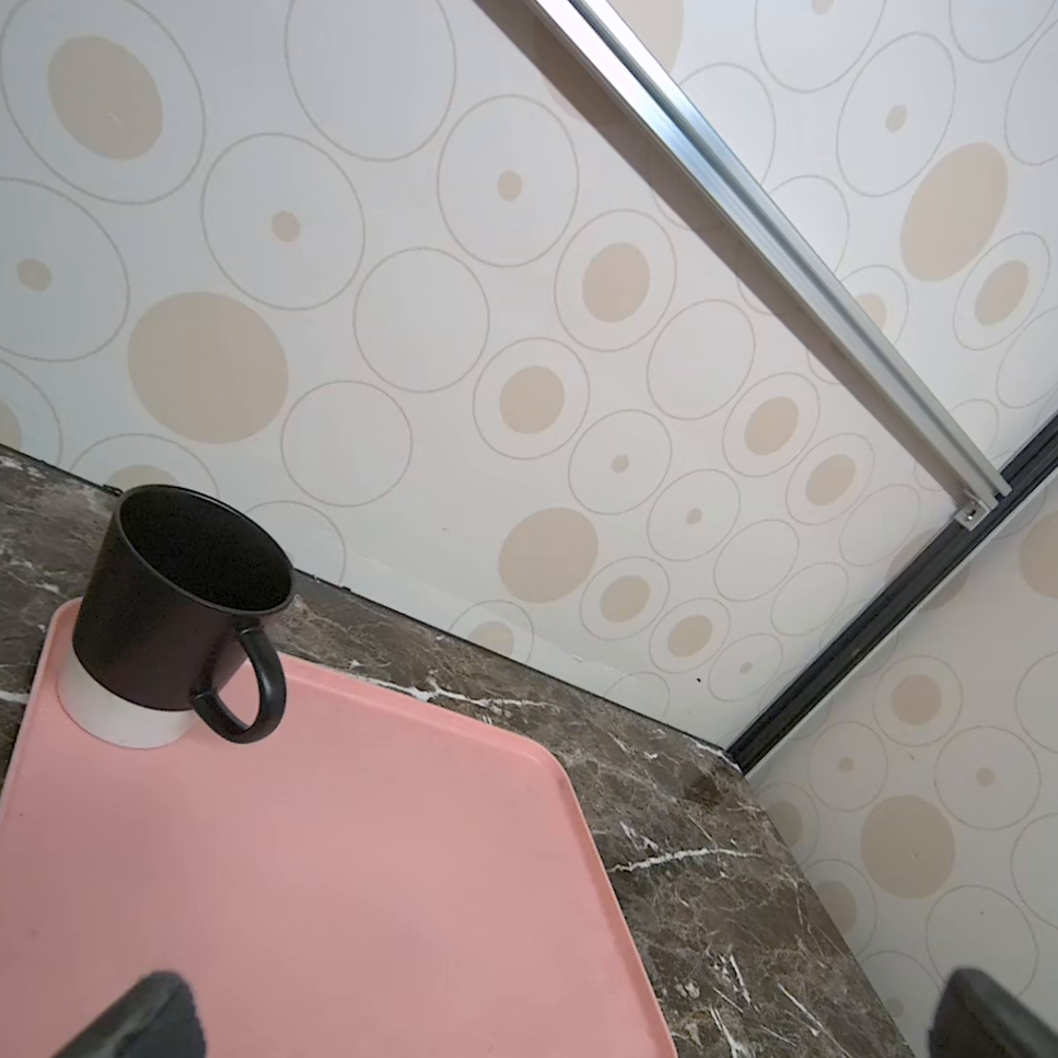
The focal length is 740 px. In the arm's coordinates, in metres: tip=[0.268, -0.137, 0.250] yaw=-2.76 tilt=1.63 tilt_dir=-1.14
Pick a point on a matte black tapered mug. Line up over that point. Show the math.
Matte black tapered mug: pixel (178, 655)
Spot straight below the gripper: below the picture
Gap right in the picture ≈ -0.095 m
Gap up in the picture ≈ 0.239 m
Picture right, in the arm's axes = (cos(yaw), sin(yaw)) = (cos(-2.76), sin(-2.76)) = (-0.928, -0.372)
Picture up, in the arm's axes = (-sin(yaw), cos(yaw)) = (0.372, -0.928)
Move = gap right × picture right + gap up × picture up = -0.095 × (-0.928, -0.372) + 0.239 × (0.372, -0.928) = (0.177, -0.186) m
Goal = tip + move = (0.268, -0.137) + (0.177, -0.186) = (0.445, -0.323) m
Length of the move = √(0.177² + (-0.186)²) = 0.257 m
Lined up before the move (within 0.02 m)? 0.257 ≥ 0.02, so no
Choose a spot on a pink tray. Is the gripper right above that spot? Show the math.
Pink tray: pixel (361, 874)
Spot straight below the gripper: below the picture
Gap right in the picture ≈ 0.042 m
Gap up in the picture ≈ 0.257 m
Picture right, in the arm's axes = (cos(yaw), sin(yaw)) = (cos(-2.76), sin(-2.76)) = (-0.928, -0.372)
Picture up, in the arm's axes = (-sin(yaw), cos(yaw)) = (0.372, -0.928)
Move = gap right × picture right + gap up × picture up = 0.042 × (-0.928, -0.372) + 0.257 × (0.372, -0.928) = (0.057, -0.254) m
Goal = tip + move = (0.268, -0.137) + (0.057, -0.254) = (0.325, -0.391) m
Length of the move = √(0.057² + (-0.254)²) = 0.260 m
Lined up (within 0.02 m)? 0.260 ≥ 0.02, so no
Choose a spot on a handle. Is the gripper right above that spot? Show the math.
Handle: pixel (244, 732)
Spot straight below the gripper: below the picture
Gap right in the picture ≈ -0.052 m
Gap up in the picture ≈ 0.238 m
Picture right, in the arm's axes = (cos(yaw), sin(yaw)) = (cos(-2.76), sin(-2.76)) = (-0.928, -0.372)
Picture up, in the arm's axes = (-sin(yaw), cos(yaw)) = (0.372, -0.928)
Move = gap right × picture right + gap up × picture up = -0.052 × (-0.928, -0.372) + 0.238 × (0.372, -0.928) = (0.137, -0.202) m
Goal = tip + move = (0.268, -0.137) + (0.137, -0.202) = (0.405, -0.339) m
Length of the move = √(0.137² + (-0.202)²) = 0.244 m
Lined up (within 0.02 m)? 0.244 ≥ 0.02, so no
